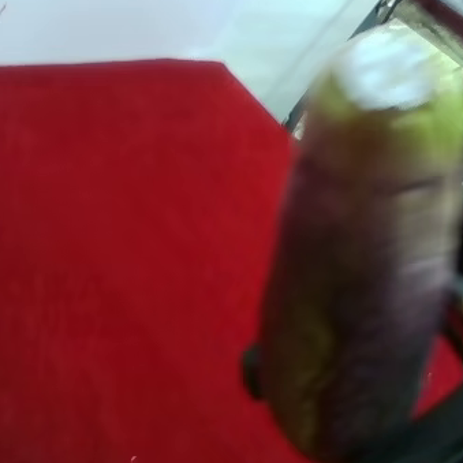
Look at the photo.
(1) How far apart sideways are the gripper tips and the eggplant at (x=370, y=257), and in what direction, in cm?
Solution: Right 2.8 cm
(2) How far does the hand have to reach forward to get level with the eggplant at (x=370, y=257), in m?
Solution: Approx. 0.042 m
